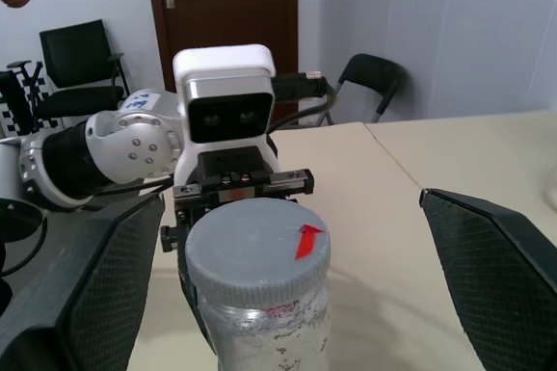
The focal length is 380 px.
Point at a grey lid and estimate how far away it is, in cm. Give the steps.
Location: (242, 248)
Opposite edges: (186, 253), (330, 253)
Size in pixels = 330 - 186 = 144 px
Physical size ≈ 4.3 cm
Distance from the camera = focal length * physical size / size in pixels = 380 * 4.3 / 144 = 11.3 cm
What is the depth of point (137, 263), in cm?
8.2
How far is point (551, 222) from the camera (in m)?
0.460
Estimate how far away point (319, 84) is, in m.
0.210
